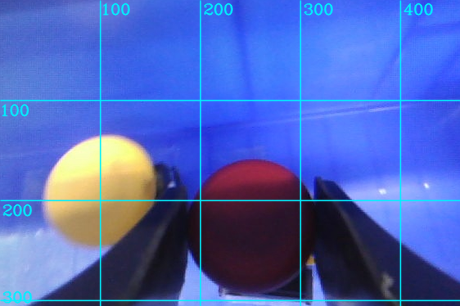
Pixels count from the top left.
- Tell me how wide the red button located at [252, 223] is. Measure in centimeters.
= 3.4
